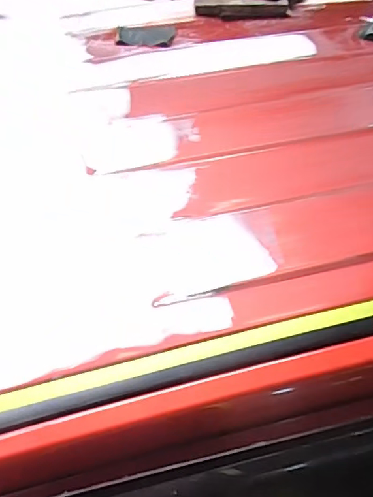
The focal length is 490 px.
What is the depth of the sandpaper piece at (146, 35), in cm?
91.2
